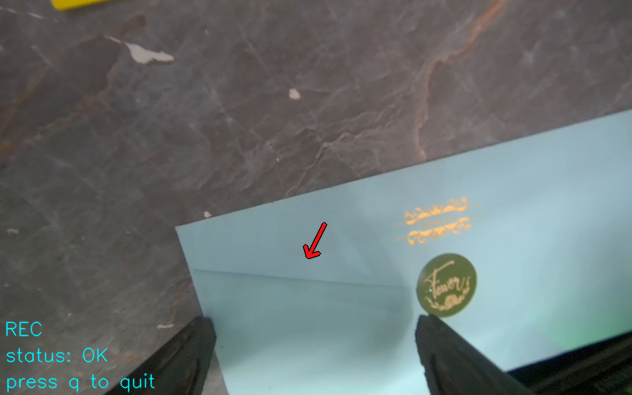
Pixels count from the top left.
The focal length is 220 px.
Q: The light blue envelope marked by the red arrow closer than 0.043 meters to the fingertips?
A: yes
